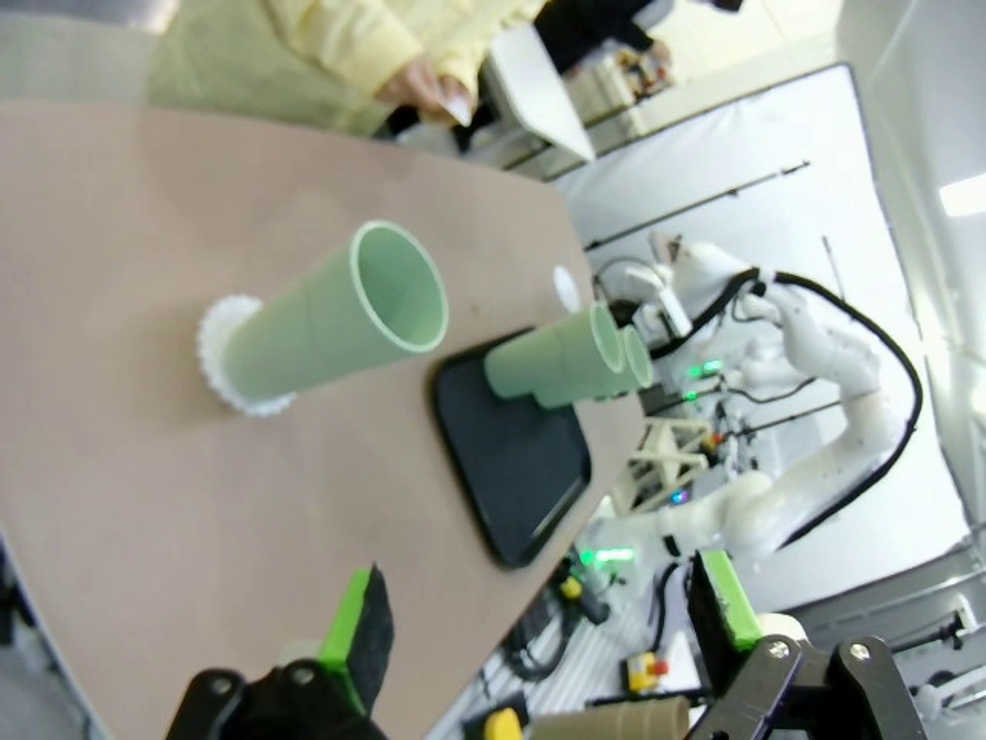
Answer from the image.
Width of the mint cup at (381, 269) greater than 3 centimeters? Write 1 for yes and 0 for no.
1
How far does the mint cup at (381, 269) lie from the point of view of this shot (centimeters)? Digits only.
37.8
